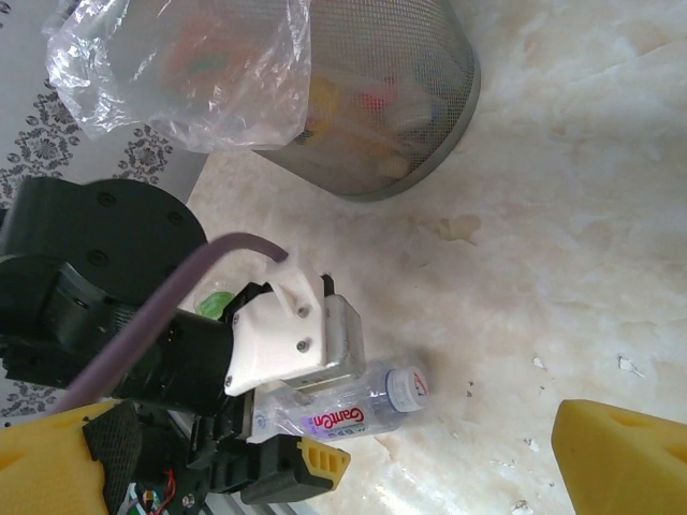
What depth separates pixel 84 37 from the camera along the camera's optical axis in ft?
0.725

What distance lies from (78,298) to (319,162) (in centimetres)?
25.4

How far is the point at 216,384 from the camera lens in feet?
0.757

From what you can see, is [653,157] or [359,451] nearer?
[653,157]

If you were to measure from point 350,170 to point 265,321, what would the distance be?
0.675ft

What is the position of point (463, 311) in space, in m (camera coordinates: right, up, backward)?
(0.096, -0.040, -0.339)

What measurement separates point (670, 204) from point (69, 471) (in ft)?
1.103

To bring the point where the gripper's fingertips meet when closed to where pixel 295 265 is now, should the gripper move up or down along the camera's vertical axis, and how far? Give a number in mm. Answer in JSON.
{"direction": "up", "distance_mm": 34}

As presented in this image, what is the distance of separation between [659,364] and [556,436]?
21.1cm

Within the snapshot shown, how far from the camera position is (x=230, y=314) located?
272mm

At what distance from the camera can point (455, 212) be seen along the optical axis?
14.70 inches

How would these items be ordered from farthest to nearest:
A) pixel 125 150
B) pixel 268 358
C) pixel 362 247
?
pixel 125 150
pixel 362 247
pixel 268 358

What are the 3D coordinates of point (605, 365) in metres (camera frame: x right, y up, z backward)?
(0.167, -0.066, -0.266)

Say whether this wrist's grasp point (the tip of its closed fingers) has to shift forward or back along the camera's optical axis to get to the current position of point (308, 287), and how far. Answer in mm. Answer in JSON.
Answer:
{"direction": "forward", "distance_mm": 115}

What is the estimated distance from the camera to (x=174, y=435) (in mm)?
512

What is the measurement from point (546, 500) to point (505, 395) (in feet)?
0.220

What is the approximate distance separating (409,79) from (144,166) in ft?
1.843

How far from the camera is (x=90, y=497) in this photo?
7.7 cm

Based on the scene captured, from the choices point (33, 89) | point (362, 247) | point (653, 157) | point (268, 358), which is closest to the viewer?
point (268, 358)

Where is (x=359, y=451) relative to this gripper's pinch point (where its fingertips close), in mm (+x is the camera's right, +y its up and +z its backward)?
(12, -125, -264)

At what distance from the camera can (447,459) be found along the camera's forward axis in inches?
12.18

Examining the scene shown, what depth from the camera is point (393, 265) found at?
399 millimetres

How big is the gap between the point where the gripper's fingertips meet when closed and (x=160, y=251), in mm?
111

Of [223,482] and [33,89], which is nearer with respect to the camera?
[223,482]

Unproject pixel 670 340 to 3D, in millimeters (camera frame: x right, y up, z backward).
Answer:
(195, -47, -249)

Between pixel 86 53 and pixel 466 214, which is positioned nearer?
pixel 86 53

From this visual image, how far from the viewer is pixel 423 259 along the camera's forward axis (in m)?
0.379
